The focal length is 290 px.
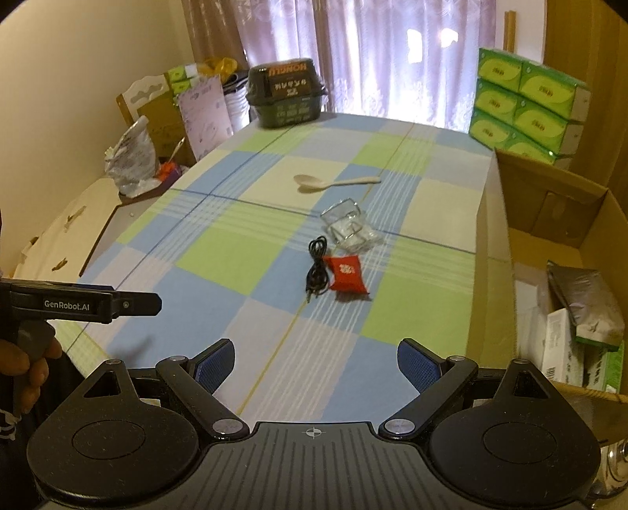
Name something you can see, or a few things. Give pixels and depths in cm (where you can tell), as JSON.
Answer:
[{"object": "dark lidded food tub", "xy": [286, 93], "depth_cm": 63.7}, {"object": "cable", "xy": [317, 267]}, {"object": "holder", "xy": [351, 227], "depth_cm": 42.4}, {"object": "spoon", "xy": [334, 182], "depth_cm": 51.5}, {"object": "open box", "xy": [522, 243], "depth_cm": 37.4}]

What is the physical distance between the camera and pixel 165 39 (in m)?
1.362

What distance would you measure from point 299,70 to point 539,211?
24.27 inches

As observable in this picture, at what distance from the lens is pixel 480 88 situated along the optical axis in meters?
0.513

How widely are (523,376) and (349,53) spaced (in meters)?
1.700

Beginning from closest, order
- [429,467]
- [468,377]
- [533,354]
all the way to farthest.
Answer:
[429,467]
[468,377]
[533,354]

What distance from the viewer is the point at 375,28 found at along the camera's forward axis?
1.106 metres

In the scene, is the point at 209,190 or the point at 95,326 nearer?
the point at 95,326

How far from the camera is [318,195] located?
0.498m

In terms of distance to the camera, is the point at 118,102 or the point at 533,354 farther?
the point at 118,102

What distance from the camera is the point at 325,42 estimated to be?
1.214 metres

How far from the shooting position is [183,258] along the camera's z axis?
42.8 centimetres

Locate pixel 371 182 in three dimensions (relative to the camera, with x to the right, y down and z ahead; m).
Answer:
(0.107, -0.161, 0.508)

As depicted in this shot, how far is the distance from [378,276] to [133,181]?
3.897 feet

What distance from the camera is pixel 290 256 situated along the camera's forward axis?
1.340 feet

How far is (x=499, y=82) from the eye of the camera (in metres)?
0.451

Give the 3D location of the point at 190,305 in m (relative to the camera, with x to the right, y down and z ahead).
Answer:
(-0.163, 0.045, 0.366)

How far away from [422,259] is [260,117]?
0.587 meters
